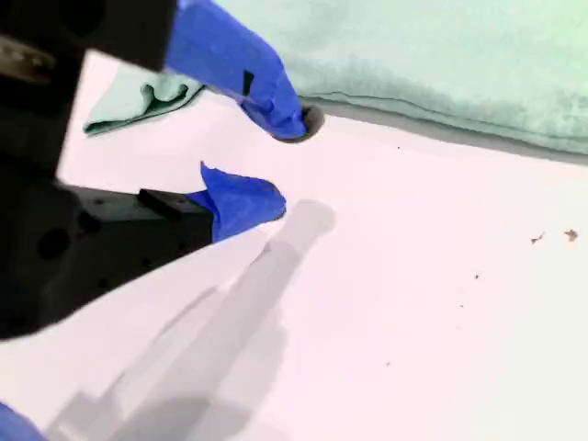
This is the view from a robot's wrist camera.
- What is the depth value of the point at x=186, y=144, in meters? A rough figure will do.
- Its depth is about 0.21 m.
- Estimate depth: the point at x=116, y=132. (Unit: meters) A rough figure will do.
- Somewhere near 0.24 m.
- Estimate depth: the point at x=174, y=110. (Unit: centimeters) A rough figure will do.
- That's 24 cm.
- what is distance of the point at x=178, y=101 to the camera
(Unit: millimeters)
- About 237 mm from the camera.
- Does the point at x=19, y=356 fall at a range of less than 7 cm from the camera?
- No
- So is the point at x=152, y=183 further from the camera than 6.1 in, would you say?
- Yes
